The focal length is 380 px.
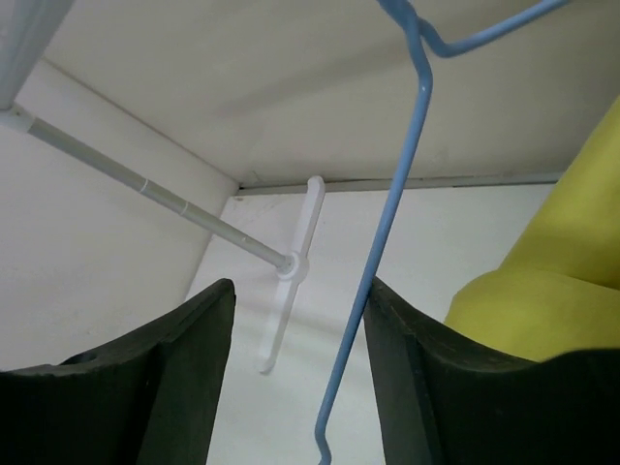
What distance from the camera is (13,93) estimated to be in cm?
34.0

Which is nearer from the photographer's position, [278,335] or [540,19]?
[540,19]

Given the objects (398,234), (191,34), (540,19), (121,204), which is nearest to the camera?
(540,19)

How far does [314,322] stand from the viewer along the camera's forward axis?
627mm

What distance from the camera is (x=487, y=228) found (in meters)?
0.501

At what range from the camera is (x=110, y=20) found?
0.544 m

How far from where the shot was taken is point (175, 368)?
8.6cm

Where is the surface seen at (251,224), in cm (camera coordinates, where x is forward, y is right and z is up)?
(87.3, -13.8, 2.5)

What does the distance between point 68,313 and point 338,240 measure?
0.574 meters

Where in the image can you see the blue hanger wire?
(389,218)

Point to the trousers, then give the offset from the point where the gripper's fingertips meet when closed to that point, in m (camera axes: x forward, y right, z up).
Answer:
[552,291], offset (0.020, 0.113, -0.006)

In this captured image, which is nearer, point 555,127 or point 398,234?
point 555,127

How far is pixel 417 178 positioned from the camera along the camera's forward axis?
621 mm

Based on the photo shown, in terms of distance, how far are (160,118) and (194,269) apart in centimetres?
36.5

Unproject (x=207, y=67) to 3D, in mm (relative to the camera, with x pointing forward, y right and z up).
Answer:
(563, -154, 248)

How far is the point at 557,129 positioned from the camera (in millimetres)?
419

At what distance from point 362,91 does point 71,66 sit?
600mm

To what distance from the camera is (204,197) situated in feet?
3.159

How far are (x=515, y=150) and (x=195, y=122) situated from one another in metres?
0.577
